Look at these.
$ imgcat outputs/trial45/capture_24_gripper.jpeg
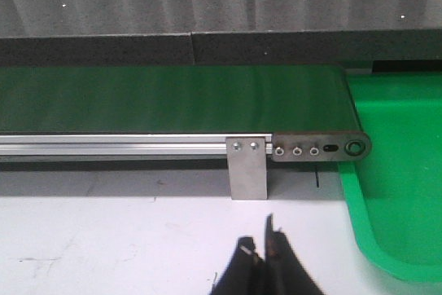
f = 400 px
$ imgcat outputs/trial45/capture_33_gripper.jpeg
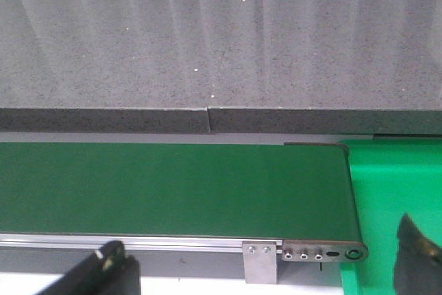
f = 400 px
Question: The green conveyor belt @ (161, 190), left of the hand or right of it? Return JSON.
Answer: {"answer": "left"}

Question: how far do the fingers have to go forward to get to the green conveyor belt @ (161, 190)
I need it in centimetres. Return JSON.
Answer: {"answer_cm": 30.4}

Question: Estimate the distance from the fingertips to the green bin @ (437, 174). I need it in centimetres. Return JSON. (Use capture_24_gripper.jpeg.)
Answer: {"answer_cm": 32.0}

